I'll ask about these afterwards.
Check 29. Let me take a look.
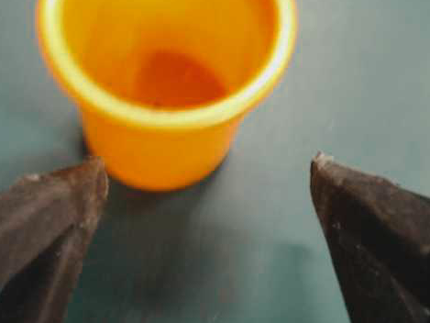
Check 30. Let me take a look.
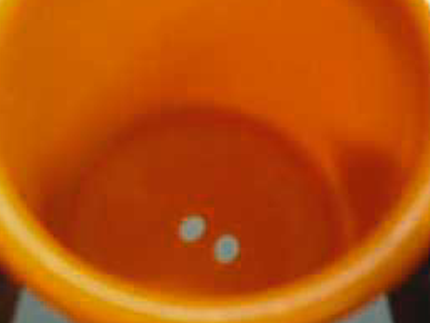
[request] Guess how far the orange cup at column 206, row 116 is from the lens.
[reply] 157 mm
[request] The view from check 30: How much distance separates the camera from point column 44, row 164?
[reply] 140 mm
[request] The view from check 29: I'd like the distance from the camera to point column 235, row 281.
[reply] 173 mm
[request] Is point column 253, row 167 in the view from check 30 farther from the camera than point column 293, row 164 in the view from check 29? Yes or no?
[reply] No
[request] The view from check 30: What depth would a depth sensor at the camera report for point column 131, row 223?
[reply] 158 mm
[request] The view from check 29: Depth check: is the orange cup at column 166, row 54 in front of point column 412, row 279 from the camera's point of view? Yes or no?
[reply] No
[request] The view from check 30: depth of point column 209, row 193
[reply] 160 mm
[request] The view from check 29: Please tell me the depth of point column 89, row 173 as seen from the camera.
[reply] 149 mm
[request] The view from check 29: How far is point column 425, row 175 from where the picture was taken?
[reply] 192 mm
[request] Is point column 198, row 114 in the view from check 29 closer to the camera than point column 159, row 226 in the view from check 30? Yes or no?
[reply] Yes
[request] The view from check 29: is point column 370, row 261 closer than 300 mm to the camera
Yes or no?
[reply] Yes
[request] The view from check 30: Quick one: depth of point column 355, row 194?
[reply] 144 mm
